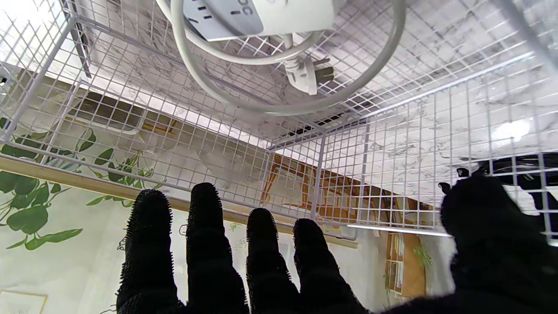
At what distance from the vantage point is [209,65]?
0.308m

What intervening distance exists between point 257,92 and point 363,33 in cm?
17.2

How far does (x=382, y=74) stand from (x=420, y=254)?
117.8cm

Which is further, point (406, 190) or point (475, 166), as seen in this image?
point (406, 190)

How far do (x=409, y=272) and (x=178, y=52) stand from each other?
1222mm

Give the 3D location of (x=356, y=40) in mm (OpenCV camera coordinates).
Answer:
(78, -110, 220)

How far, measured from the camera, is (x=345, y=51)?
9.25 inches

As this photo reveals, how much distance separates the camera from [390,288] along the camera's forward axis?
3.203ft

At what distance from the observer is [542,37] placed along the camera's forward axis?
0.585ft

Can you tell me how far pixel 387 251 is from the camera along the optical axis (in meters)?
1.024

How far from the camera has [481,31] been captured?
18.5 cm

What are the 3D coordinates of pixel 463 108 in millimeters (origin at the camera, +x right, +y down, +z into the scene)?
(227, -60, 281)

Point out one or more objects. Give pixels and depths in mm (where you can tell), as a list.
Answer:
- mesh drawer (392, 144)
- white charger (261, 18): 140 mm

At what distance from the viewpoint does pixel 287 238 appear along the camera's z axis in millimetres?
792

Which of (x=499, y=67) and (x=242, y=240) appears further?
(x=242, y=240)

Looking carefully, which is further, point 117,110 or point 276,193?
point 276,193

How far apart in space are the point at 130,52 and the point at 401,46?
13.07 inches

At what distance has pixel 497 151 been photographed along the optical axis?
1.170 ft
